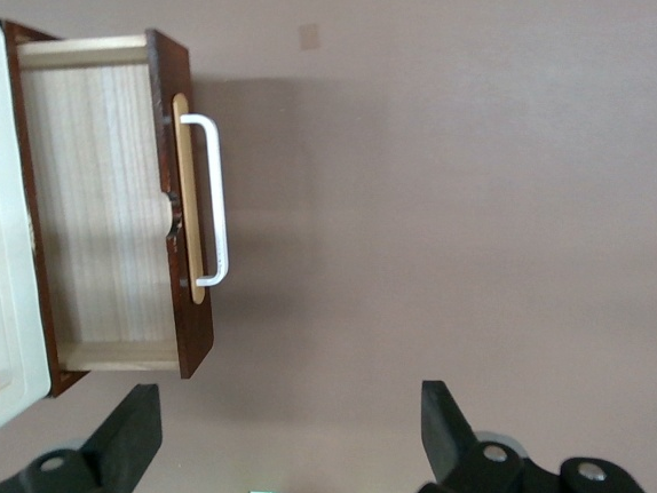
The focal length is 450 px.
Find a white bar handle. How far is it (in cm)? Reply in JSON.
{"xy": [188, 119], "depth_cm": 40.2}
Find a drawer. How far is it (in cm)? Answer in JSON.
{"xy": [112, 173], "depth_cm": 43.9}
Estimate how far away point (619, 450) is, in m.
0.59
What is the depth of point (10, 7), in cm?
56.3
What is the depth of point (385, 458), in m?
0.63
